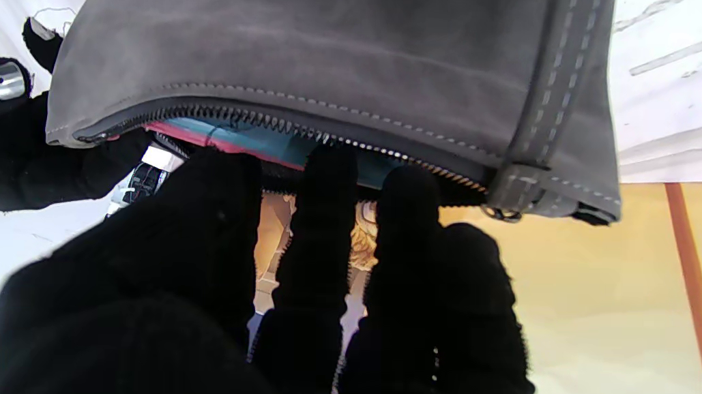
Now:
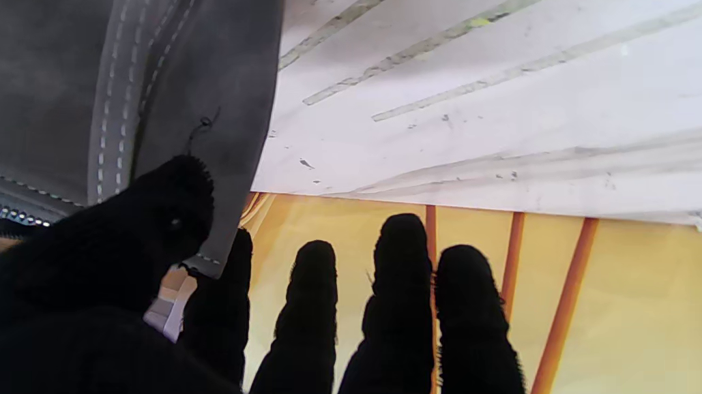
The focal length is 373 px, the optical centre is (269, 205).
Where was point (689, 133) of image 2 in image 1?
out of view
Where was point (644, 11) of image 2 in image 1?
out of view
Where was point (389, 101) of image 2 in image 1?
[663, 42]
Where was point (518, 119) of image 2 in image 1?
out of view
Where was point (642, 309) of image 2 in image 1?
out of view
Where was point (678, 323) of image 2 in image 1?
out of view
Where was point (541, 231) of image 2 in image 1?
out of view
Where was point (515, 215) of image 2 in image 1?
out of view
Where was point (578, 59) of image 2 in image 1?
out of view
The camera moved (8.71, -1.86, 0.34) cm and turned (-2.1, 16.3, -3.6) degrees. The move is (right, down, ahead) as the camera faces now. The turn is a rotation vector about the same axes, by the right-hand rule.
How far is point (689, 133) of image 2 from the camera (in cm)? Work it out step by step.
Match in image 1: out of view, so can't triangulate
Depth by eye ≈ 22.0 cm
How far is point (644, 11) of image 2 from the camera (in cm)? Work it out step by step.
Match in image 1: out of view, so can't triangulate
Depth by eye ≈ 15.5 cm
